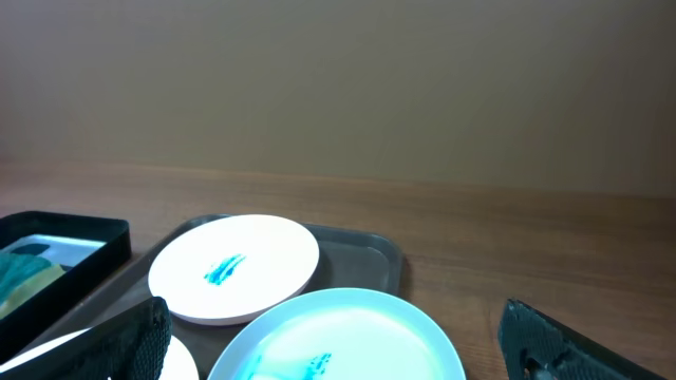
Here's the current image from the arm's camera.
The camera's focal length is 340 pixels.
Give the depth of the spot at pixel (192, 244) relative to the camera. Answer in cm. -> 42 cm
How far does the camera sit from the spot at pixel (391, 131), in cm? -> 59 cm
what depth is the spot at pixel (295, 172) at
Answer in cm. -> 66 cm
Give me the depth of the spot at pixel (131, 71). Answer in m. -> 0.63 m
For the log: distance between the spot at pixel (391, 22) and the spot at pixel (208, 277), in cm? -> 44 cm
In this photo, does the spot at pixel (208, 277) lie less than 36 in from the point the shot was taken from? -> yes
